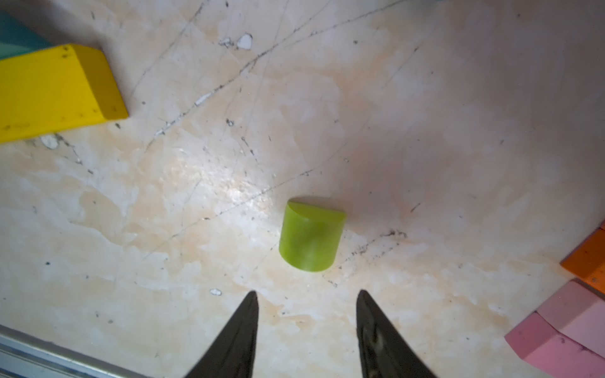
Suppose the gripper doesn't move. Would the pink block at [545, 348] need to move left to come in line with it? yes
To place the lime-green stub at the pink block at [545, 348], would a person move it down or up in the picture? down
Which is it in the photo: is the pink block at [545, 348] to the left or to the right of the lime-green stub? right
